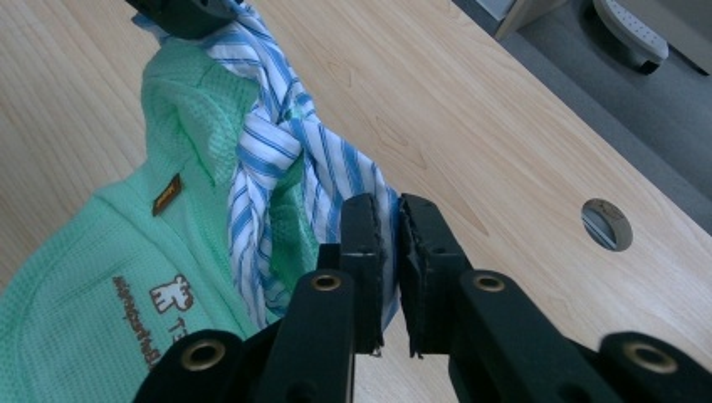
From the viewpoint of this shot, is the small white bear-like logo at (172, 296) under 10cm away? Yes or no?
no

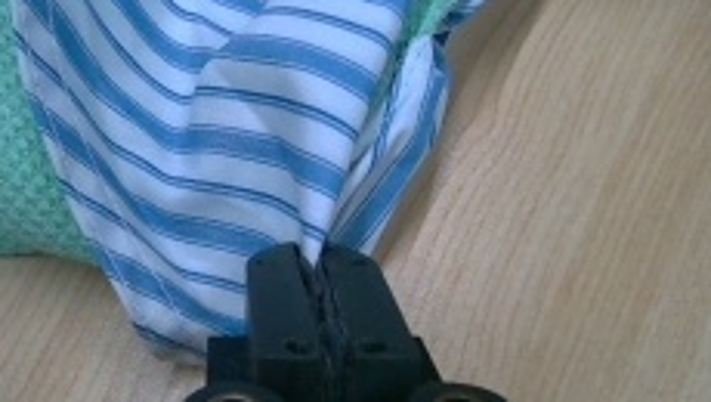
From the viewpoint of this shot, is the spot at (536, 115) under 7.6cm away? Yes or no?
no

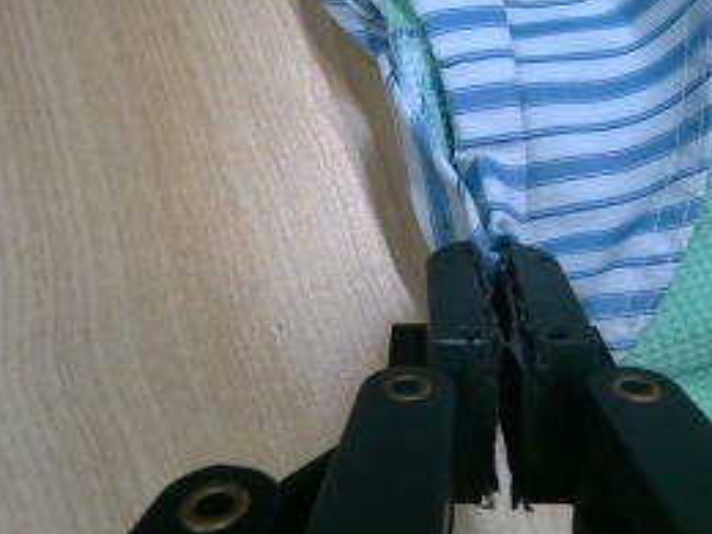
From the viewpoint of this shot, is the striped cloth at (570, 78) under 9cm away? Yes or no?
no

